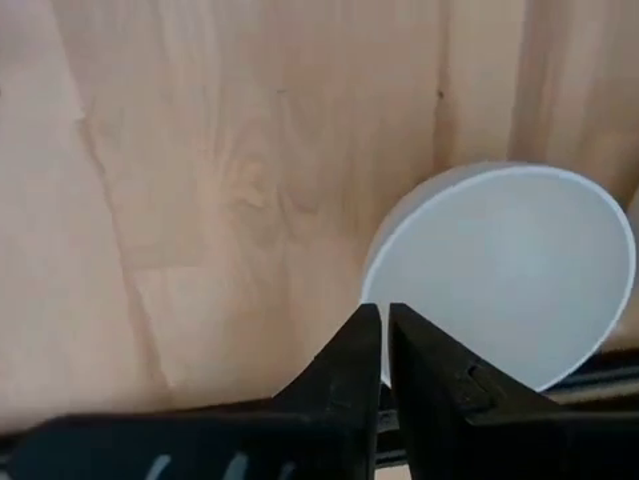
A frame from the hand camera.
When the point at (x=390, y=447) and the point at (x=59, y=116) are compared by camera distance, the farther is the point at (x=390, y=447).
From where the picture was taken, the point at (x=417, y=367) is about 73 millimeters away.
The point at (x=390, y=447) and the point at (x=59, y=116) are 314 millimeters apart.
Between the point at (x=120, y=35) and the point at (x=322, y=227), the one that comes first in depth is the point at (x=120, y=35).
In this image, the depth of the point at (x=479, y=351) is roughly 270 millimeters.
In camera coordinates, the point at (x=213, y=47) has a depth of 219 millimeters.
